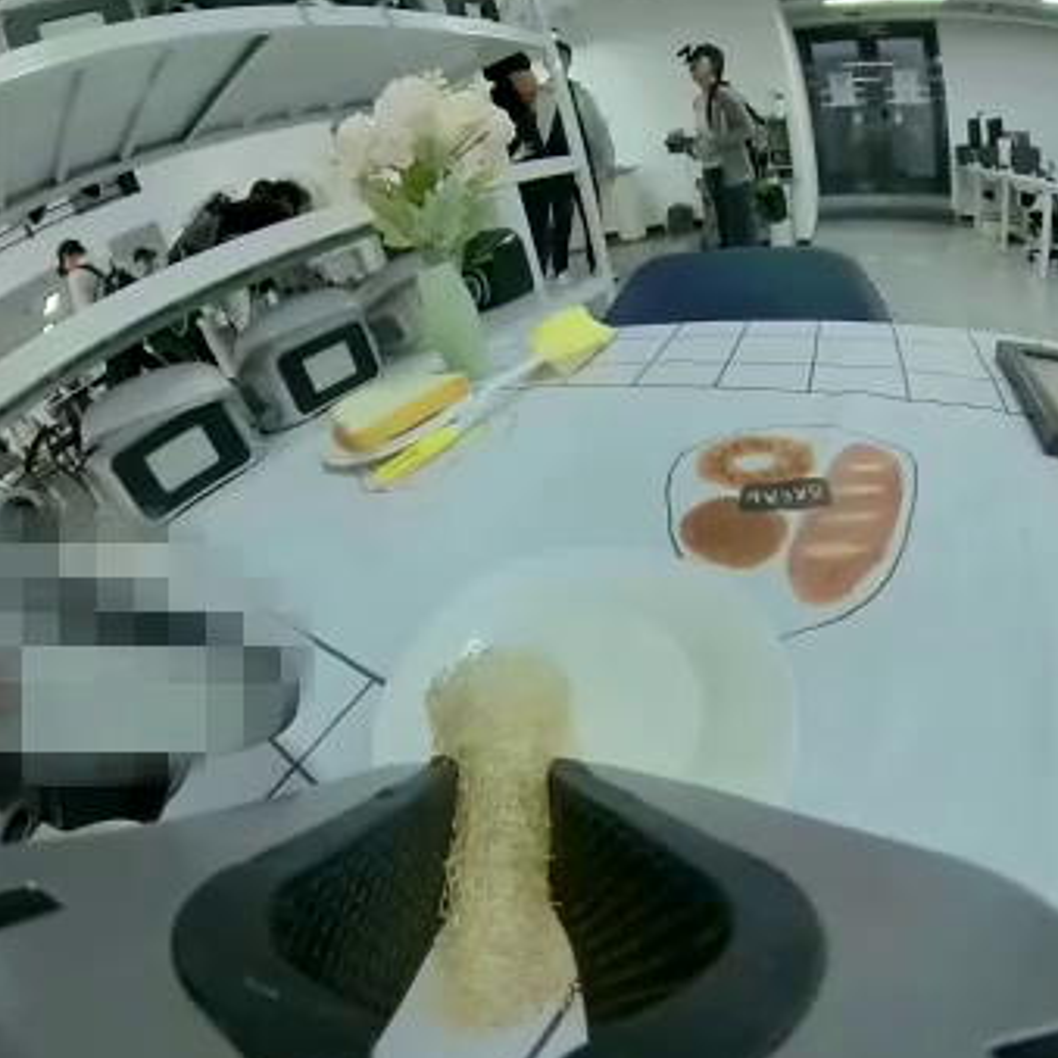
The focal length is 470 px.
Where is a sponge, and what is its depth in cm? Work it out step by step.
Location: (379, 413)
Endpoints: (334, 435), (457, 374)
Size in pixels = √((457 − 334)² + (435 − 374)²) = 137 px
Actual size ≈ 11.9 cm
Distance = focal length × actual size / size in pixels = 470 × 11.9 / 137 = 40.8 cm
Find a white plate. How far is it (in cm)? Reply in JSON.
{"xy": [675, 669], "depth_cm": 16.4}
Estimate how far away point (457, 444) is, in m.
0.378
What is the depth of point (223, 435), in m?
0.804
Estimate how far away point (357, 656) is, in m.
0.222
